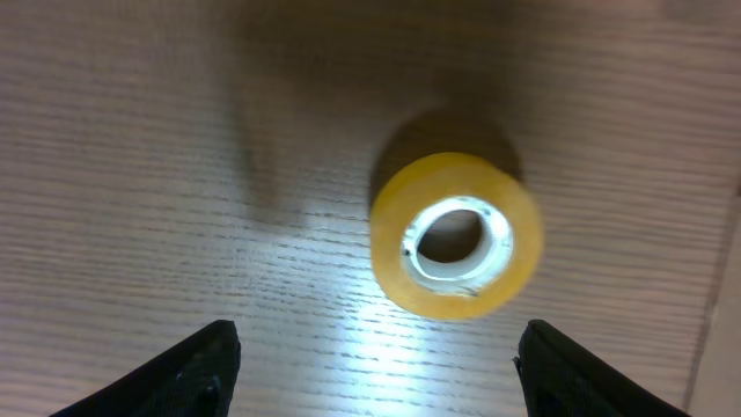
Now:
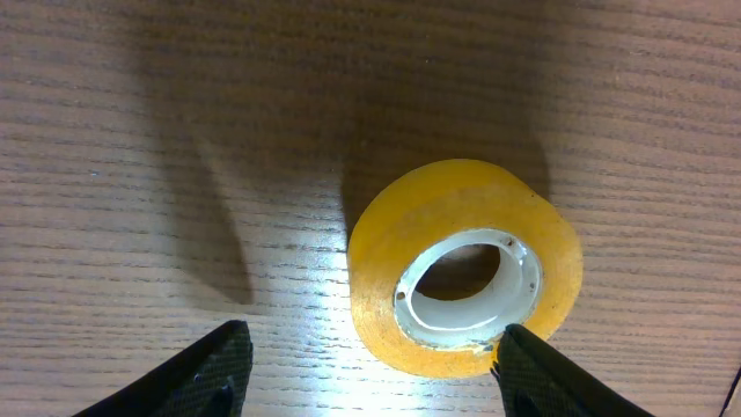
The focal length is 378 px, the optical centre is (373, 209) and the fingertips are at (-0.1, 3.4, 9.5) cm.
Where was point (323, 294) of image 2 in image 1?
[351, 255]
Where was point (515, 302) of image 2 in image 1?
[494, 259]
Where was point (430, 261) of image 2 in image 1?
[427, 223]
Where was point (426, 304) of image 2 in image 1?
[428, 262]
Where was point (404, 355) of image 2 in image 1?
[410, 297]
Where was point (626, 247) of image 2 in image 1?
[588, 228]
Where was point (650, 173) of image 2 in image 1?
[600, 168]
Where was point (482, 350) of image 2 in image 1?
[469, 296]
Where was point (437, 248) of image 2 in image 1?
[433, 209]
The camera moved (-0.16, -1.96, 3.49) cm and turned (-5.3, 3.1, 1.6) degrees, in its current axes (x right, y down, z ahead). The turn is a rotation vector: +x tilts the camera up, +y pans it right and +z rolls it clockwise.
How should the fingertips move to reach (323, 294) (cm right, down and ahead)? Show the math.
In image 1: (351, 255)
Lens distortion: small
With the camera's turn undone = (351, 255) rotated by (5.3, -3.1, -1.6) degrees = (331, 221)
Parallax in y = 221 - 294 = -73 px
Pixels from centre = 221 - 209 = 12 px
Depth = (focal length * move down - pixels from centre * move ahead) / parallax = (378 * (-1.96) - 12 * 3.49) / (-73) = (-740.88 - 41.88) / (-73) = -782.76 / (-73) = 10.7 cm
Right of the camera = (x - centre x) * depth / focal length = (323 - 373) * 10.7 / 378 = -1.4 cm
Down from the camera = (y - centre y) * depth / focal length = (294 - 209) * 10.7 / 378 = 2.4 cm
Offset = (right, down, depth) - fingertips = (-1.4, 2.4, 10.7) - (-0.1, 3.4, 9.5) = (-1.3, -1.0, 1.2) cm
Between the fingers? maybe
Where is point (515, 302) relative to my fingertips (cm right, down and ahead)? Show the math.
In image 1: (494, 259)
Lens distortion: small
With the camera's turn undone = (494, 259) rotated by (5.3, -3.1, -1.6) degrees = (472, 220)
Parallax in y = 220 - 302 = -82 px
Pixels from centre = 220 - 209 = 11 px
Depth = (focal length * move down - pixels from centre * move ahead) / parallax = (378 * (-1.96) - 11 * 3.49) / (-82) = (-740.88 - 38.39) / (-82) = -779.27 / (-82) = 9.5 cm
Right of the camera = (x - centre x) * depth / focal length = (515 - 373) * 9.5 / 378 = 3.6 cm
Down from the camera = (y - centre y) * depth / focal length = (302 - 209) * 9.5 / 378 = 2.3 cm
Offset = (right, down, depth) - fingertips = (3.6, 2.3, 9.5) - (-0.1, 3.4, 9.5) = (3.7, -1.1, 0.0) cm
Between the fingers? maybe
